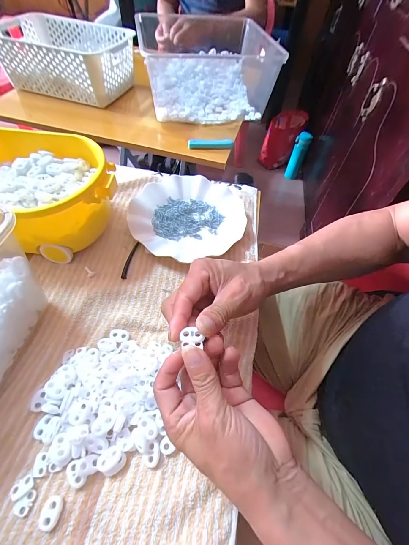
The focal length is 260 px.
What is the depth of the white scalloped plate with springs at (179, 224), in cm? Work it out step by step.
Edges: (127, 219), (246, 219)
Actual size ~ 19.8 cm
Size in pixels = 246 - 127 = 119 px
Depth = focal length * actual size / size in pixels = 260 * 19.8 / 119 = 43.3 cm
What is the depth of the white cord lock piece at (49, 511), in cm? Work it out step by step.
Edges: (57, 495), (43, 531)
Actual size ~ 3.3 cm
Size in pixels = sqrt((57 - 43)**2 + (531 - 495)**2) = 39 px
Depth = focal length * actual size / size in pixels = 260 * 3.3 / 39 = 22.0 cm
